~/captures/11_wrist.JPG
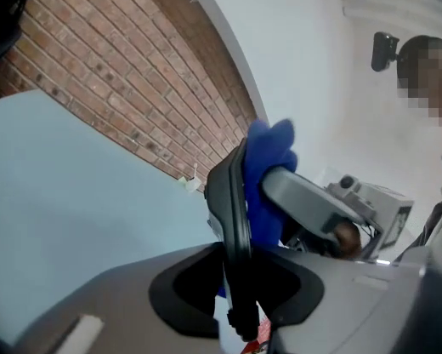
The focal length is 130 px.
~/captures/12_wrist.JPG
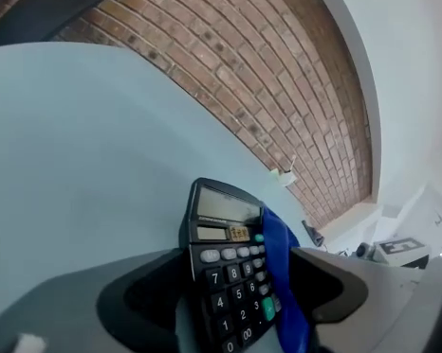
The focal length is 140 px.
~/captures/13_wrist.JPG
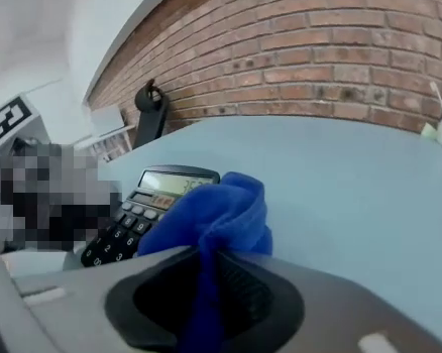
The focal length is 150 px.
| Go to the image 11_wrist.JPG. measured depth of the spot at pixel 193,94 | 22.6 inches |
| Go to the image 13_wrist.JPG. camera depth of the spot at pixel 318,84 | 16.4 inches |
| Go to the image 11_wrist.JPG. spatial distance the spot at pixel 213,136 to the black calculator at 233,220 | 29.1 inches |
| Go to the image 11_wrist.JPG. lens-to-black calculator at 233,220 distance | 3.7 inches |
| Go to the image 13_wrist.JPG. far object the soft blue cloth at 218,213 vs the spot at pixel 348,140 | The spot at pixel 348,140 |
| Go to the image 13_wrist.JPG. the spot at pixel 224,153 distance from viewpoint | 12.8 inches |
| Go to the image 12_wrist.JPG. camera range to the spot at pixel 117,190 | 4.4 inches |
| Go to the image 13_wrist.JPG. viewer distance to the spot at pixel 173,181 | 6.3 inches |
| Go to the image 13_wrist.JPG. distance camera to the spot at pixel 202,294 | 3.8 inches |
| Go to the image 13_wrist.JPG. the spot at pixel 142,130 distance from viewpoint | 35.3 inches |
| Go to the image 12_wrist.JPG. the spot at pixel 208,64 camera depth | 18.4 inches |
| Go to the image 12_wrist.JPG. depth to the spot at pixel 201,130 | 14.6 inches |
